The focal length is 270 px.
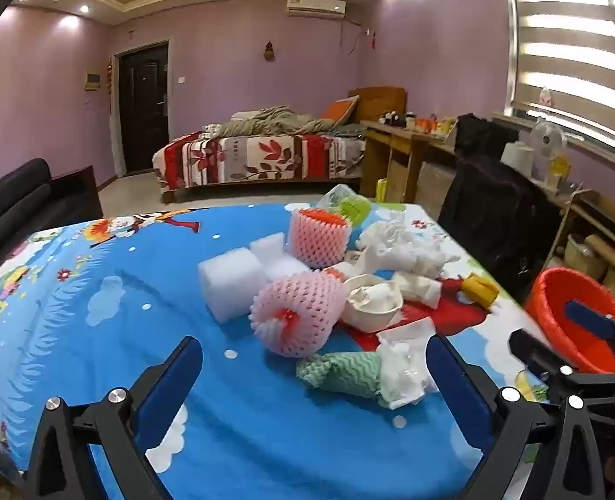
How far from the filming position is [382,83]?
97.44 inches

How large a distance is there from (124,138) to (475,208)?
4.46 metres

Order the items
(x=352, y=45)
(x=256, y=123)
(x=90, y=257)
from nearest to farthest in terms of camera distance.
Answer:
1. (x=90, y=257)
2. (x=256, y=123)
3. (x=352, y=45)

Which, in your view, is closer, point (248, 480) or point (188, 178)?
point (248, 480)

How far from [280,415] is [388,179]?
1866mm

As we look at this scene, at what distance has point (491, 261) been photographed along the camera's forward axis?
81.0 cm

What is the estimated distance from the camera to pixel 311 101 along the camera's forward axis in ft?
10.76

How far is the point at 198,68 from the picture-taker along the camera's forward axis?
110.92 inches

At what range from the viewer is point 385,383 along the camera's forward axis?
0.647 feet

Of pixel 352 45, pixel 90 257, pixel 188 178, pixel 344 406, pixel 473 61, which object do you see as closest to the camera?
pixel 344 406

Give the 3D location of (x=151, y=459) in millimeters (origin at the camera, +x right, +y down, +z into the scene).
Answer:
(-131, 170, 139)

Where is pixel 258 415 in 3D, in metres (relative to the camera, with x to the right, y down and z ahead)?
(-0.043, 0.141, 0.195)

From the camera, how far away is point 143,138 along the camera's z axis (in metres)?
3.23

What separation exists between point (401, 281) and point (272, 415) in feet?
0.75

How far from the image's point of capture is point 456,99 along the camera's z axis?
1.43 metres

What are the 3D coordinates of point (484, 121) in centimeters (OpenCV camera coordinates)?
(80.1, -60.3, 92.4)

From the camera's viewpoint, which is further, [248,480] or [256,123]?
[256,123]

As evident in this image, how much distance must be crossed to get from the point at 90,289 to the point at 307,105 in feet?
11.94

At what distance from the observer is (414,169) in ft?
4.98

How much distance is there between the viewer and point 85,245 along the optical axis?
427 mm

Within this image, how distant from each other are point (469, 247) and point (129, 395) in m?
1.11

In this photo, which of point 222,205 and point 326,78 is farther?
point 326,78

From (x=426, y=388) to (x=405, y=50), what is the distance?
2.78 meters
